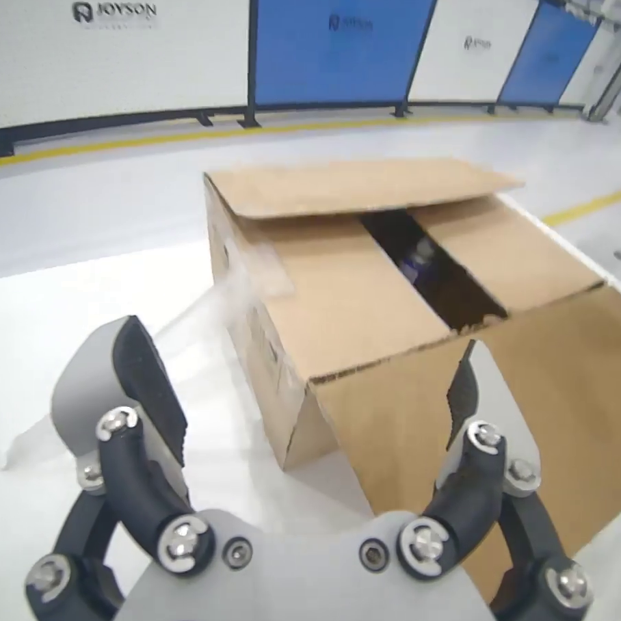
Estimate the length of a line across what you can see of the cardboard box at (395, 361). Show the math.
Physical size ≈ 34.2 cm
Opposite edges: (289, 467), (533, 224)
Size in the image = √((533 − 289)² + (467 − 224)²) = 344 px
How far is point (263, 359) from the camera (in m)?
0.250
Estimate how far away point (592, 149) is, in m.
2.952
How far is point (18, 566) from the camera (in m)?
0.229
